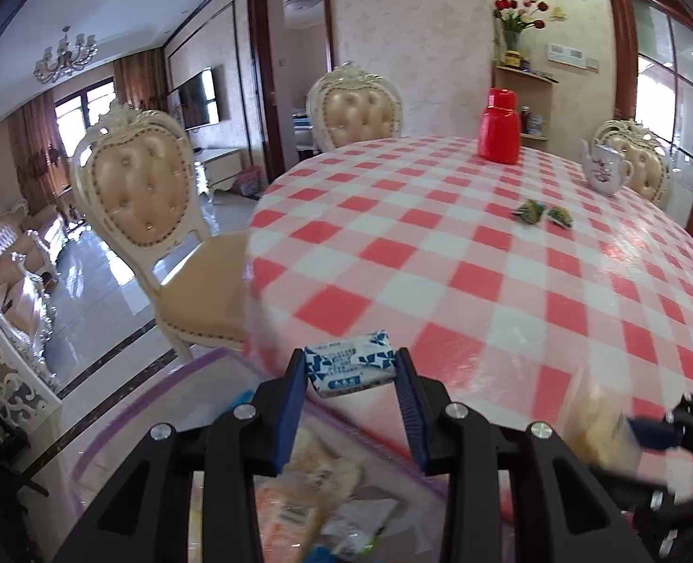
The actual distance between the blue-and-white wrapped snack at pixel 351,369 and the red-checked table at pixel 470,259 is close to 26.9 cm.
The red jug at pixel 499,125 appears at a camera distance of 66.1 cm.
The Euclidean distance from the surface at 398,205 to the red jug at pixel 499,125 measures 52.2 cm.
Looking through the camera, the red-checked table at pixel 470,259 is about 32.9 cm away.
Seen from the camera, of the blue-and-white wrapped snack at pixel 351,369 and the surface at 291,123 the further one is the surface at 291,123.
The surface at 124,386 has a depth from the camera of 104.2 cm.
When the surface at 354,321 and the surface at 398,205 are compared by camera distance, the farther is the surface at 398,205.
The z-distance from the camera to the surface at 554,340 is 21.8 cm.
